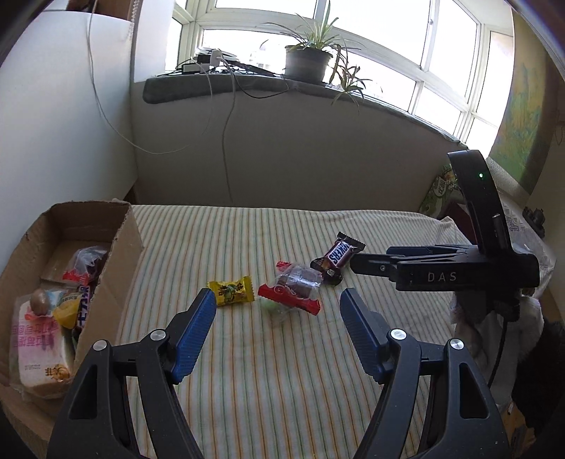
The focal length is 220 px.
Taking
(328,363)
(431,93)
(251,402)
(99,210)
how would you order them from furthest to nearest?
(431,93)
(99,210)
(328,363)
(251,402)

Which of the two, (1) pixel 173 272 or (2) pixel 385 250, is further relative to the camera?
(2) pixel 385 250

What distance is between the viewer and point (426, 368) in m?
0.06

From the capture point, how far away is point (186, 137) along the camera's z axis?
0.53 metres

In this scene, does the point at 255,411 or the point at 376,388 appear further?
the point at 376,388

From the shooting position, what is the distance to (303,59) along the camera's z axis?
0.46m

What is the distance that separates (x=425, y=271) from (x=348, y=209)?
70.6 centimetres

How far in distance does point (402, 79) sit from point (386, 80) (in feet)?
0.51

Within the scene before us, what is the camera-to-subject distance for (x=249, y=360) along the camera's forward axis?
0.16 metres

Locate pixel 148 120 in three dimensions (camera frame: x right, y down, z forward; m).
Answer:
(-0.369, -0.324, 0.473)

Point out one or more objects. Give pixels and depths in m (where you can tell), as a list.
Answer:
- cardboard box (120, 261): 0.167 m
- potted plant (309, 58): 0.457 m
- pink bread packet (35, 350)
- yellow candy (231, 291): 0.204 m

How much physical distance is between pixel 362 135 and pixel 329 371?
66.7cm

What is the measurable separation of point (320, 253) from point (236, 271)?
11.0cm

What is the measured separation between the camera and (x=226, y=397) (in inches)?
5.27

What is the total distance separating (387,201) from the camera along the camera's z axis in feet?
2.68

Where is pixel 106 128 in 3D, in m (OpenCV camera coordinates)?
(-0.407, -0.251, 0.347)

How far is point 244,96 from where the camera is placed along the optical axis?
1.595ft

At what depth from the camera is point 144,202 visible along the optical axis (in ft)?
2.13
